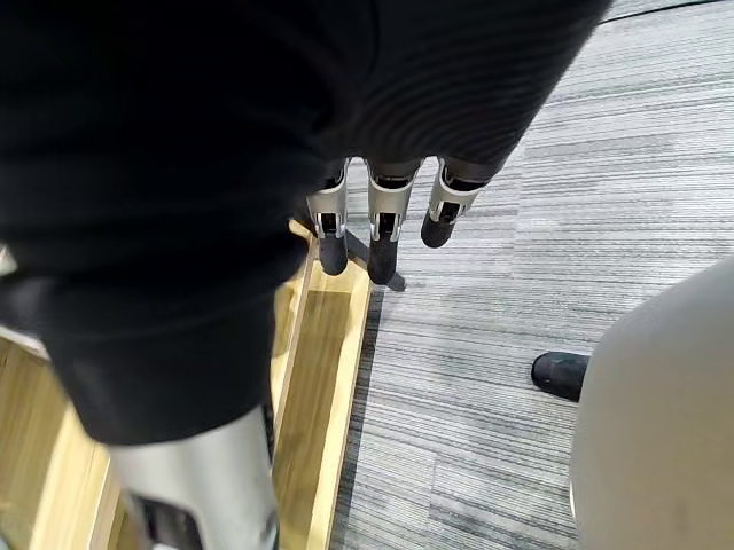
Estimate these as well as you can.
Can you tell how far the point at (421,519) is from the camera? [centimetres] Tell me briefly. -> The range from the camera to the point at (421,519) is 56.1 centimetres.
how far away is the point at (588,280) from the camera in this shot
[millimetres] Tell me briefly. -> The range from the camera to the point at (588,280) is 526 millimetres.
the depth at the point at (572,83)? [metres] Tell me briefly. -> The distance from the camera to the point at (572,83) is 0.608 metres.
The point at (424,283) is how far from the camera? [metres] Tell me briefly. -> The distance from the camera to the point at (424,283) is 0.654 metres.
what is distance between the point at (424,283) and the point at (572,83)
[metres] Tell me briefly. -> As the crow flies, the point at (424,283) to the point at (572,83) is 0.435 metres.
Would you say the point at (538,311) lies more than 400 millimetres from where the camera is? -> Yes
